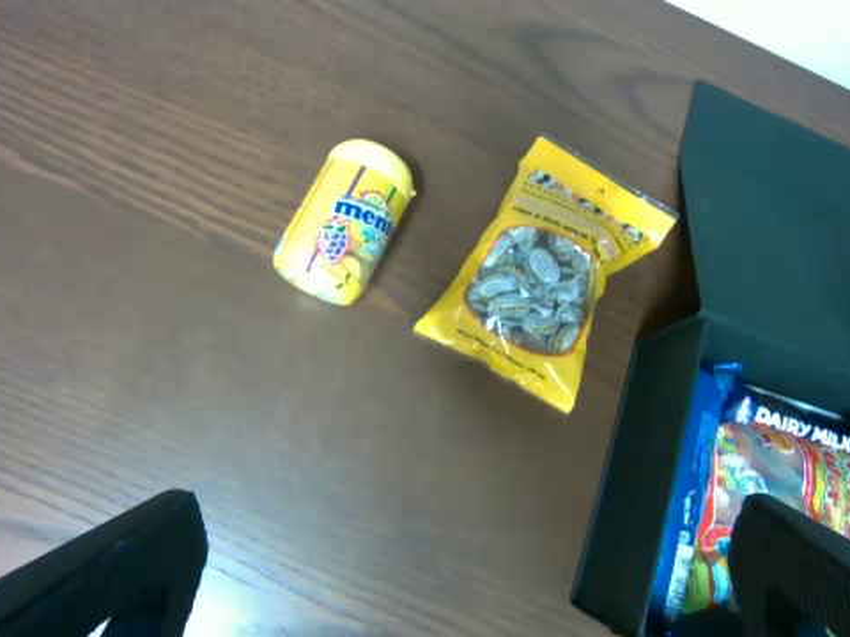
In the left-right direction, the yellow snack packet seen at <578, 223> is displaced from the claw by seventy-six millimetres to the right.
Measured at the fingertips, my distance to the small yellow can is two hundred sixty millimetres.
